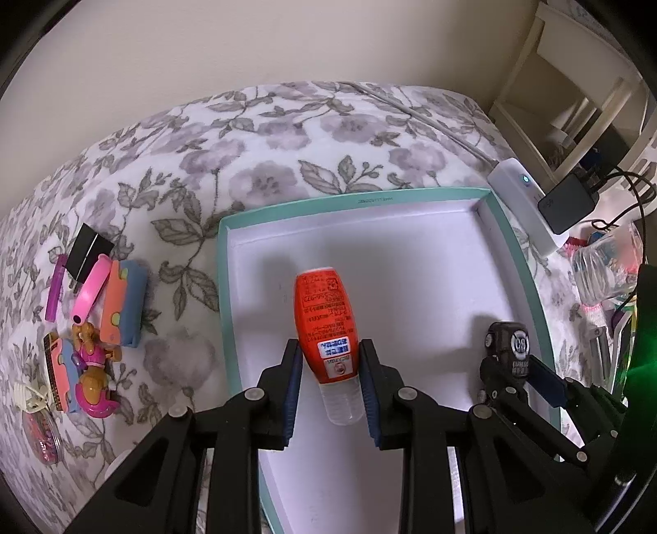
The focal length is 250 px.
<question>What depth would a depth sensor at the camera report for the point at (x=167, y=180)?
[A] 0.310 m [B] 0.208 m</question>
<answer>B</answer>
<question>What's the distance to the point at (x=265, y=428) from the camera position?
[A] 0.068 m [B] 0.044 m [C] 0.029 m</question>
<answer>A</answer>
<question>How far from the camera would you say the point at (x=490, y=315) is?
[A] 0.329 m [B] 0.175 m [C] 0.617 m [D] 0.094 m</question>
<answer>B</answer>
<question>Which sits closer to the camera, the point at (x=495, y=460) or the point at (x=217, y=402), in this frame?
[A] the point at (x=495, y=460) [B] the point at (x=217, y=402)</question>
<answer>A</answer>
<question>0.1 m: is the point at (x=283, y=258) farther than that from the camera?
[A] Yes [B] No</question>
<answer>A</answer>
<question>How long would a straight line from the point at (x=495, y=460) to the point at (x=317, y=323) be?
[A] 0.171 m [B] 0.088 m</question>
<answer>B</answer>
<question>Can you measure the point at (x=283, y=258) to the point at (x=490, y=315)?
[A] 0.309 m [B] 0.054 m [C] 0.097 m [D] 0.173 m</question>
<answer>D</answer>
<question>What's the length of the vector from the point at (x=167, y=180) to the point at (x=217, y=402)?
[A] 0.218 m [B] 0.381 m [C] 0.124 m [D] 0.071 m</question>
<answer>A</answer>
